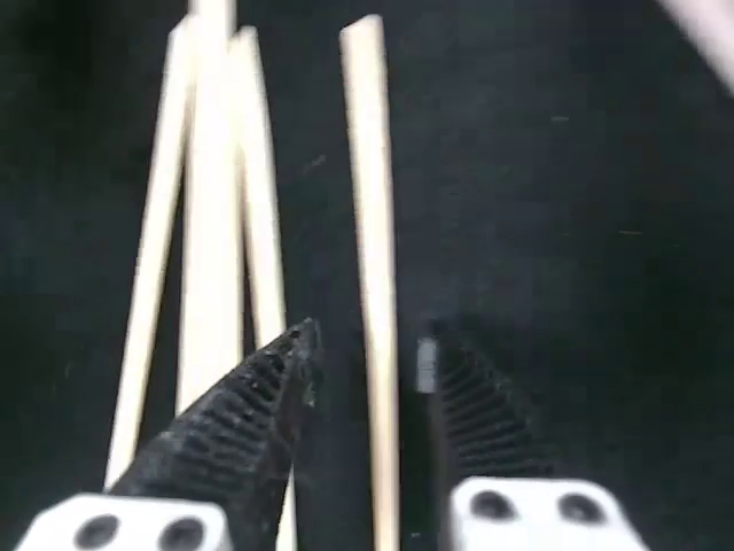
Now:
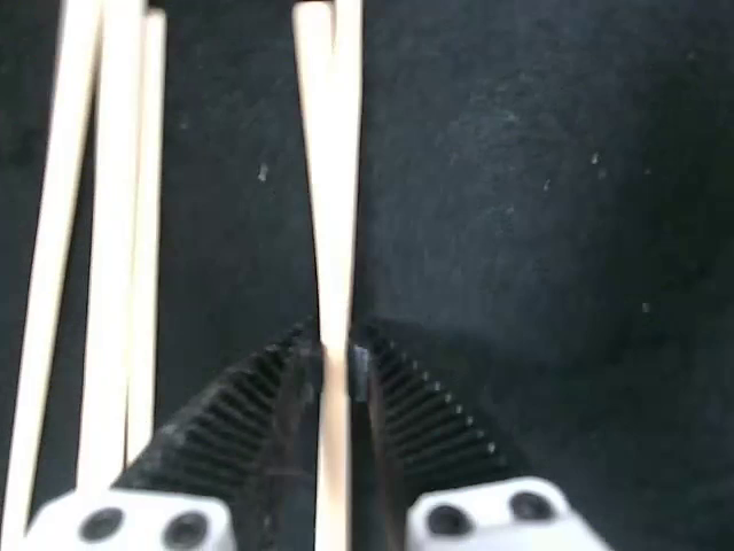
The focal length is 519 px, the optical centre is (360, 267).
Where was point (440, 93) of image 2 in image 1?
[443, 83]
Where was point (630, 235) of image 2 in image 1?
[612, 176]
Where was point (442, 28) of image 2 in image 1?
[436, 36]
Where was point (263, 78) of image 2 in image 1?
[310, 89]
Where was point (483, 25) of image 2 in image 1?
[465, 31]
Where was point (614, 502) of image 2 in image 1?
[666, 440]
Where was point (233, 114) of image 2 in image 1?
[290, 117]
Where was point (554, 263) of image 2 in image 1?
[557, 207]
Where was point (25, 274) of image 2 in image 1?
[128, 272]
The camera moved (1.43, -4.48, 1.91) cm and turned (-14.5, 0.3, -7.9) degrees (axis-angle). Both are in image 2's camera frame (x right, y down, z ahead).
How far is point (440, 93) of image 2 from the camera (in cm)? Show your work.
Same point in image 1: (443, 83)
Lens distortion: small
With the camera's turn undone = (443, 83) rotated by (14.5, -0.3, 7.9) degrees = (489, -67)
Parallax in y = -67 - 93 = -160 px
Pixels from centre = -67 - 267 = -334 px
Depth = (focal length * move down - pixels from centre * move ahead) / parallax = (519 * (-4.48) - (-334) * 1.91) / (-160) = (-2325.12 - (-637.94)) / (-160) = -1687.18 / (-160) = 10.5 cm
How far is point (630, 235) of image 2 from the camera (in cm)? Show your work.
Same point in image 1: (612, 176)
Lens distortion: small
With the camera's turn undone = (612, 176) rotated by (14.5, -0.3, 7.9) degrees = (647, 72)
Parallax in y = 72 - 235 = -163 px
Pixels from centre = 72 - 267 = -195 px
Depth = (focal length * move down - pixels from centre * move ahead) / parallax = (519 * (-4.48) - (-195) * 1.91) / (-163) = (-2325.12 - (-372.45)) / (-163) = -1952.67 / (-163) = 12.0 cm
